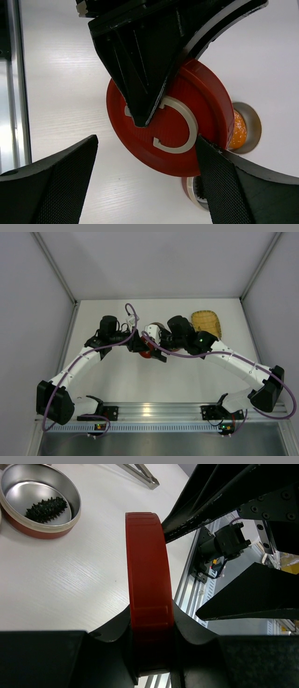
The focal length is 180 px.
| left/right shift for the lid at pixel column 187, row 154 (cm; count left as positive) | -3.6 |
